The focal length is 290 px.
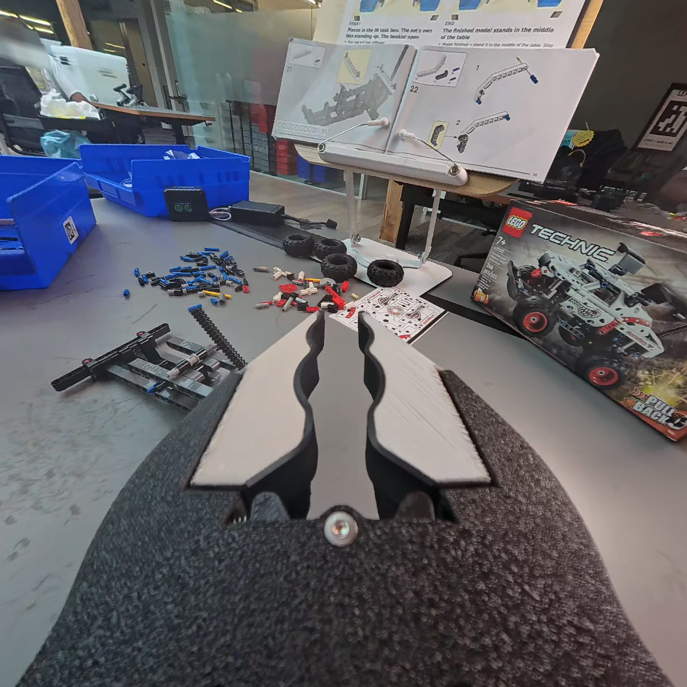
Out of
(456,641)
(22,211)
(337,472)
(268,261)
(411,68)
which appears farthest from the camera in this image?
(268,261)

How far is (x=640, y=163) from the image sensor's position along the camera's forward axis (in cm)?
177.4

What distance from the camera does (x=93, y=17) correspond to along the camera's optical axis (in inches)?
180.29

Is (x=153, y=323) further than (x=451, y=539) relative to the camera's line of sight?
Yes

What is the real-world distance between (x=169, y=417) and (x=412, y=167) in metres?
0.38

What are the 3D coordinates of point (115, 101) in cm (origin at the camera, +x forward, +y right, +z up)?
(313.3, -248.4, 263.1)

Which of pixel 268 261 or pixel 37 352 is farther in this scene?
pixel 268 261

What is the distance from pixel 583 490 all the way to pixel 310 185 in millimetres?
5078

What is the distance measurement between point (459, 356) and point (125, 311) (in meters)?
0.39

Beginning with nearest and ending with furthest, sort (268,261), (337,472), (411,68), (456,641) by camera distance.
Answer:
1. (456,641)
2. (337,472)
3. (411,68)
4. (268,261)

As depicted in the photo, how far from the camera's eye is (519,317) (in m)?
0.37

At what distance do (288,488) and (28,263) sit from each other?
449mm

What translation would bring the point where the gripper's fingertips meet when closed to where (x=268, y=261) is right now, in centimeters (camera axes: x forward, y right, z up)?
(32.9, -12.5, 12.3)

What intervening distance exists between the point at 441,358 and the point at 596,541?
0.602 ft

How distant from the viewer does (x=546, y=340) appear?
1.114ft

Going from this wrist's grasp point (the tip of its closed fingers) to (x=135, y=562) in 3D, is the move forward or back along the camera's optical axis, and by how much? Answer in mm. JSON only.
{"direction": "back", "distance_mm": 102}

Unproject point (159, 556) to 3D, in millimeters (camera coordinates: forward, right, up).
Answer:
(51, -33, -38)

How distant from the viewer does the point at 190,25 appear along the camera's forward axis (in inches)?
167.76

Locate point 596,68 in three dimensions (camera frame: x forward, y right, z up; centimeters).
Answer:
(240.7, 211.4, 229.9)

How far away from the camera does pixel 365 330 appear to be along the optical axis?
124 millimetres

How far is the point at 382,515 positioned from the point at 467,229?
3.77 meters

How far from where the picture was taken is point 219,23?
4070mm

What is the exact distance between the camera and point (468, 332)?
1.210 feet

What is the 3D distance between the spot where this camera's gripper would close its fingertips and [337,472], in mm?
121

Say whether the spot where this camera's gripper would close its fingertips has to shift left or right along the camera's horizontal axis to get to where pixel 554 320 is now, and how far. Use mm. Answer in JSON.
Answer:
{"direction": "right", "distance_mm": 240}

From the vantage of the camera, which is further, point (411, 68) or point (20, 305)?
point (411, 68)
